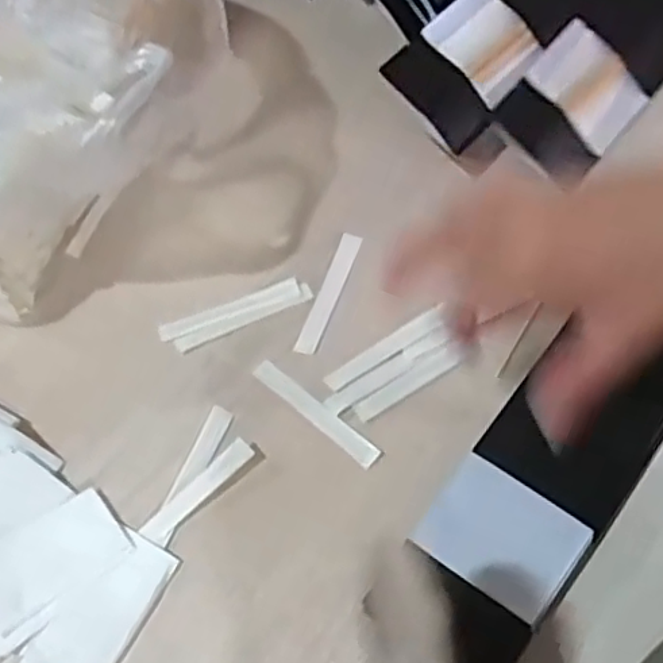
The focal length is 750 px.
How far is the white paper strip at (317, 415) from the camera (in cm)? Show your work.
Edge pixels: (258, 365), (376, 463)
Real size ~ 9.1 cm
Size in pixels = sqrt((376 - 258)**2 + (463 - 365)**2) = 153 px
Depth = focal length * real size / size in pixels = 750 * 9.1 / 153 = 44.6 cm
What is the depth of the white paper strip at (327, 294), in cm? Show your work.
Edge pixels: (354, 235), (302, 355)
Real size ~ 8.3 cm
Size in pixels = sqrt((354 - 302)**2 + (355 - 235)**2) = 131 px
Depth = focal length * real size / size in pixels = 750 * 8.3 / 131 = 47.5 cm
